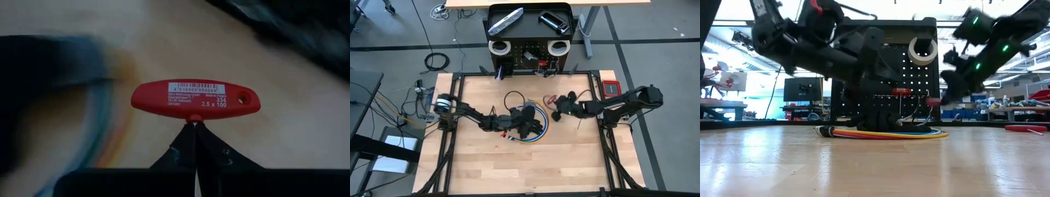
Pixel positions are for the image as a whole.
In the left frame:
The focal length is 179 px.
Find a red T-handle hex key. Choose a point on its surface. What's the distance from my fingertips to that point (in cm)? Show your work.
Where the fingertips would meet: at (195, 130), depth ≈ 10.9 cm
Red T-handle hex key: at (195, 98), depth ≈ 10.5 cm
Ahead = object depth - fingertip depth = 10.5 - 10.9 = -0.4 cm
Right of the fingertips ≈ 0.0 cm
Down from the fingertips ≈ -1.9 cm
Distance = √(ahead² + right² + down²) = √((-0.4)² + 0.0² + (-1.9)²) = 1.9 cm
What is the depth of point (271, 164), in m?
0.167
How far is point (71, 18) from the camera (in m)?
0.252
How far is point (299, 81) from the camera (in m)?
0.227
